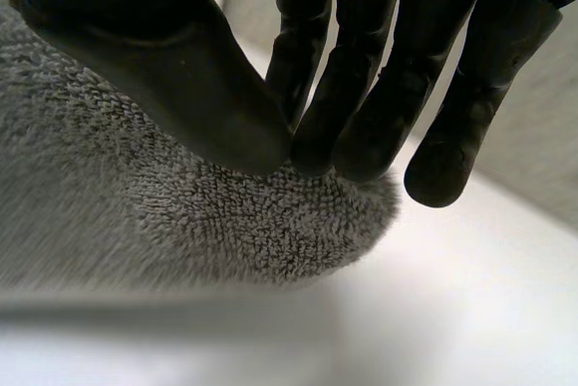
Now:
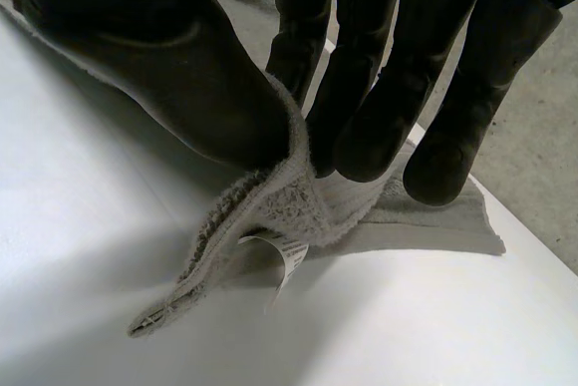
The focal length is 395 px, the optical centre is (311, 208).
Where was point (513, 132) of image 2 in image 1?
out of view
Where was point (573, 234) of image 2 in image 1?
out of view
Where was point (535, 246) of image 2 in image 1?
out of view
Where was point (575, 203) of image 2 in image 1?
out of view
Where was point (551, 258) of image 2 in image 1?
out of view
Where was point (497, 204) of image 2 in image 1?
out of view
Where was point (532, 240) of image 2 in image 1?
out of view
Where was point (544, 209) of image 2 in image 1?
out of view
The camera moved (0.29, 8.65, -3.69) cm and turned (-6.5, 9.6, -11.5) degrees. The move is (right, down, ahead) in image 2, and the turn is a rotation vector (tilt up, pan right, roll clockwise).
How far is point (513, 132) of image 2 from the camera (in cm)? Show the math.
Same point in image 1: out of view, so can't triangulate
Depth by eye ≈ 58.4 cm
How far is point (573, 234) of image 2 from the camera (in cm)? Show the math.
Same point in image 1: out of view, so can't triangulate
Depth by eye ≈ 56.5 cm
